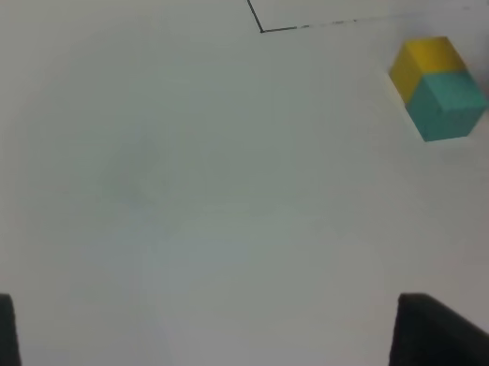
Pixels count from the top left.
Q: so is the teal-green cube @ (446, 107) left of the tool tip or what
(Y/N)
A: N.
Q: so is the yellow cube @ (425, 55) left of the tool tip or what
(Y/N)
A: N.
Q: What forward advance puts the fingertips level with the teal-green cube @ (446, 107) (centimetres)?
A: 31.9 cm.
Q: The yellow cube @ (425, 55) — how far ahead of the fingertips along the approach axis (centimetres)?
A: 36.7 cm.
